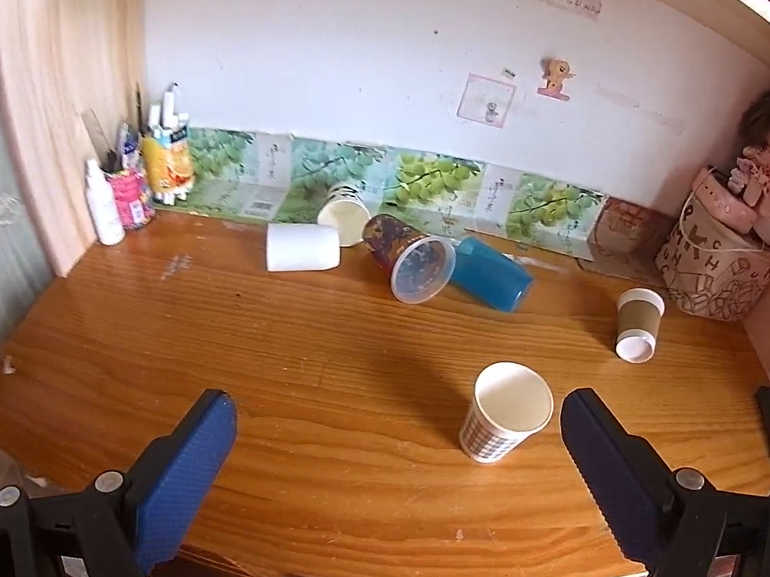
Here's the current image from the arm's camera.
Pushing the brown-sleeved cup @ (637,324) from its left side in the image, would it travel toward the edge or the middle of the photo? Answer: The edge
If sunlight bounced off a mirror at the blue cup @ (491,280) and landed on the brown-sleeved cup @ (637,324), which way in the frame would the reflected light travel, right or left? Answer: Right
To move the view from the cream cup @ (341,216) over to the blue cup @ (491,280), should the frame pan left or right? Answer: Right
